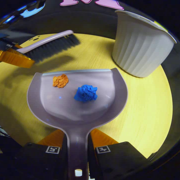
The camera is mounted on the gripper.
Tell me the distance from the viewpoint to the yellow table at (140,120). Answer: 162 mm
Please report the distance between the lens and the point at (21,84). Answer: 189 mm
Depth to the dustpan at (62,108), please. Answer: 162 mm
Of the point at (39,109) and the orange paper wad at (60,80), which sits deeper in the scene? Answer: the orange paper wad at (60,80)
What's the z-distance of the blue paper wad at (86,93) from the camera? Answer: 170 mm
